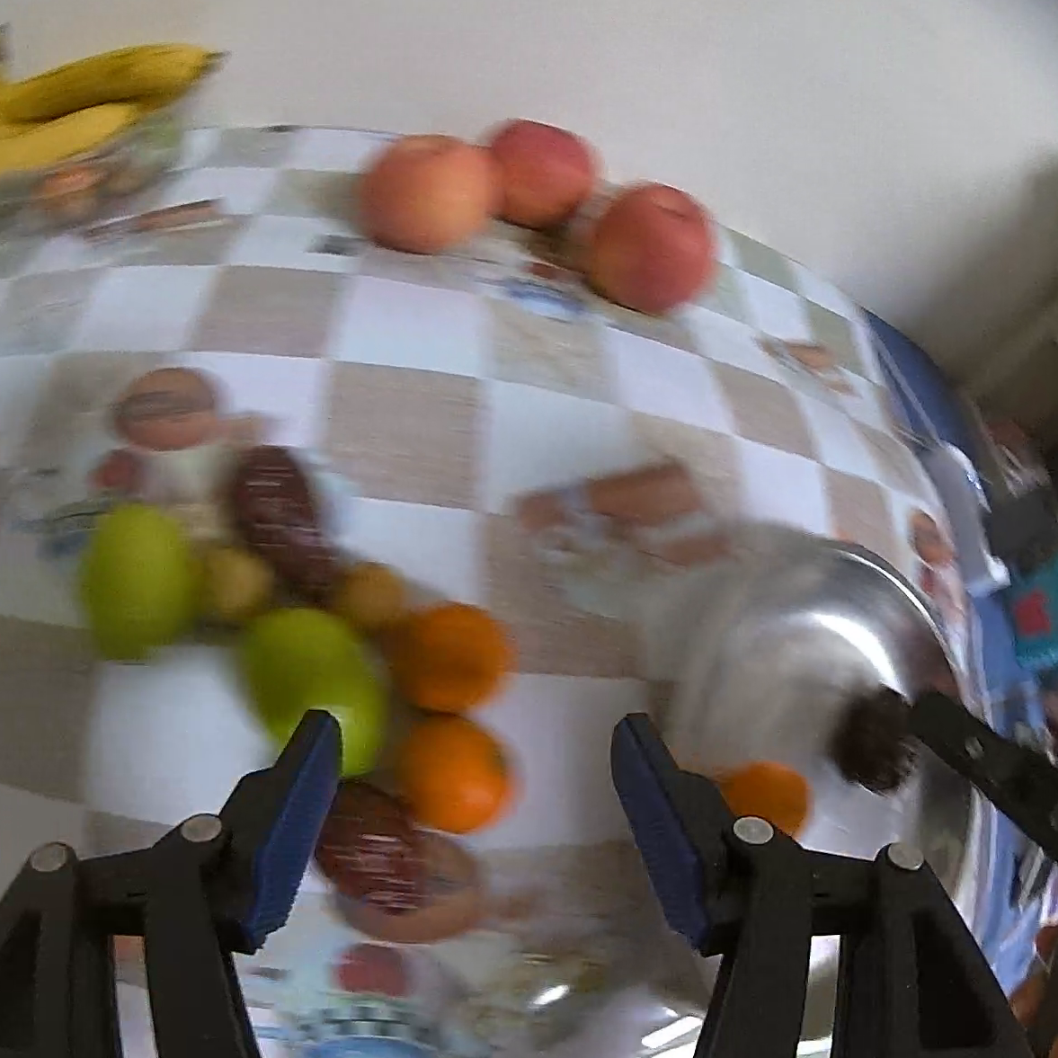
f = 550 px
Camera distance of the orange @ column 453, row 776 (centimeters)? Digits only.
14.6

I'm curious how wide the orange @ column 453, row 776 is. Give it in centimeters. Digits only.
3.1

